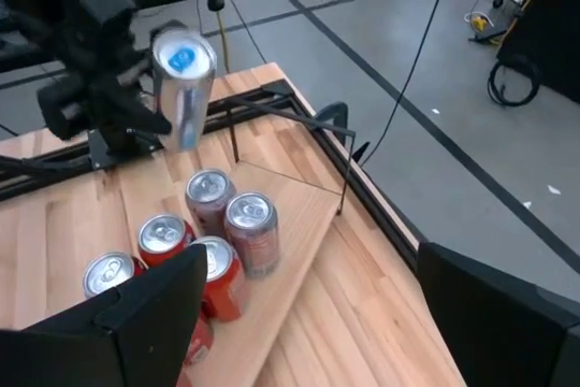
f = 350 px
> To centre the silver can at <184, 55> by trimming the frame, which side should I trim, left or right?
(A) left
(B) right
B
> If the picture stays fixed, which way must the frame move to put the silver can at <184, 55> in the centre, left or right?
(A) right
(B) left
B
